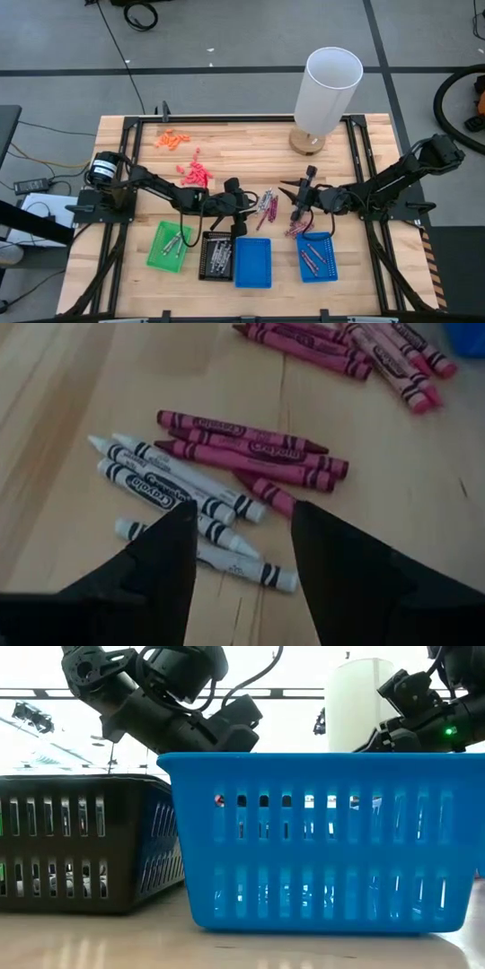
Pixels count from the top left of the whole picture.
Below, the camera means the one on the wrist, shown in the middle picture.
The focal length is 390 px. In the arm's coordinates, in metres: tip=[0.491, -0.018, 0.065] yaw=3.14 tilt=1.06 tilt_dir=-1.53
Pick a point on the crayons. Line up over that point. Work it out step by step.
Crayons: pixel (243, 463)
Going straight down, the gripper lands at: (252, 599)
Offset right in the image ≈ 0.000 m
Offset up in the image ≈ 0.062 m
Image right, in the arm's axes = (cos(yaw), sin(yaw)) = (cos(3.14), sin(3.14)) = (-1.000, 0.002)
Image up, in the arm's axes = (-sin(yaw), cos(yaw)) = (-0.002, -1.000)
Move = offset right · image right + offset up · image up = 0.000 · (-1.000, 0.002) + 0.062 · (-0.002, -1.000) = (0.000, -0.062) m
New position = tip + move = (0.491, -0.018) + (0.000, -0.062) = (0.491, -0.080) m
Distance to move = √(0.000² + (-0.062)²) = 0.062 m
Lined up to begin with (within 0.02 m)? 0.062 ≥ 0.02, so no
